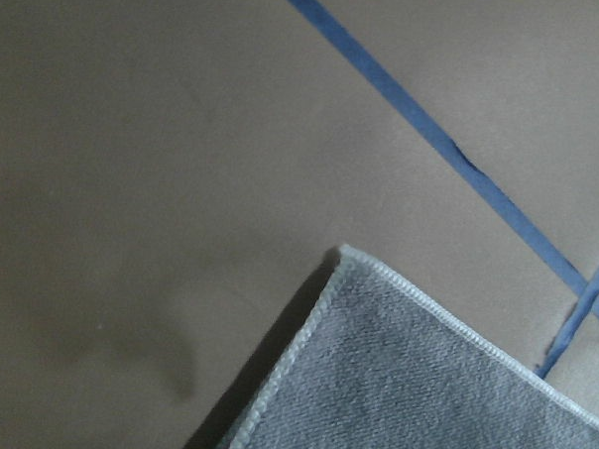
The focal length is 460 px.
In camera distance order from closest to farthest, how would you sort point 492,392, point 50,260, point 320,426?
1. point 50,260
2. point 320,426
3. point 492,392

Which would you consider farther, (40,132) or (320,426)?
(320,426)

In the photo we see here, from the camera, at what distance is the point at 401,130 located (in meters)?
0.212

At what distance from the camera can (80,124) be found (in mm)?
172

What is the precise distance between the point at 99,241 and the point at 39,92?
58 mm

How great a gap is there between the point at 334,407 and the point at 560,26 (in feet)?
0.733

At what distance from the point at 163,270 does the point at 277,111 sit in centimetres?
8.0

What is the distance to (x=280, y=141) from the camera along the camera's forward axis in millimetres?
195

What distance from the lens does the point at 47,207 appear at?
0.553 feet

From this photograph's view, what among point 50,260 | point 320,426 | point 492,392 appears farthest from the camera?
point 492,392

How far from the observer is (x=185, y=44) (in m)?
0.185

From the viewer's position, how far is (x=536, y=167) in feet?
0.766

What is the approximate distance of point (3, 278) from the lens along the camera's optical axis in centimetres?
16.4

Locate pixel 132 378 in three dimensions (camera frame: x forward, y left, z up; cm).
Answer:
(17.5, 6.4, -5.9)

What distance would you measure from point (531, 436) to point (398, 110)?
0.568 ft

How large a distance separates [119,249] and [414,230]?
0.127m

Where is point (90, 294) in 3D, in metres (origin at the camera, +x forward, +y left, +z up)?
(0.172, 0.078, -0.026)

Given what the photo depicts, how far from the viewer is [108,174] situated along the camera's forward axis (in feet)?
0.574

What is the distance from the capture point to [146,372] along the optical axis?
0.177 meters

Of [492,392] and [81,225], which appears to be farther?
[492,392]

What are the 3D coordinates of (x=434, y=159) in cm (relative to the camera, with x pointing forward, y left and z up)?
(21.6, -6.3, 3.1)

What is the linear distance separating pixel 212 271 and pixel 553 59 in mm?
204

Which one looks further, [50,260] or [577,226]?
[577,226]
